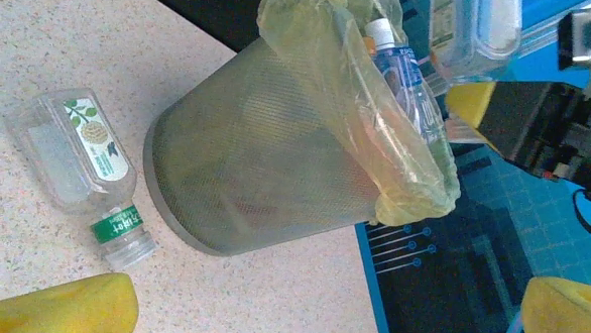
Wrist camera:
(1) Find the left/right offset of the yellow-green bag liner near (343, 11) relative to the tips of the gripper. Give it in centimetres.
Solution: 1.0 cm to the right.
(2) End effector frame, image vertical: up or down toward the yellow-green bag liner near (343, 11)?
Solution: Up.
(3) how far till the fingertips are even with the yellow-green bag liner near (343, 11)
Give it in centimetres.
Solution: 25.6 cm.
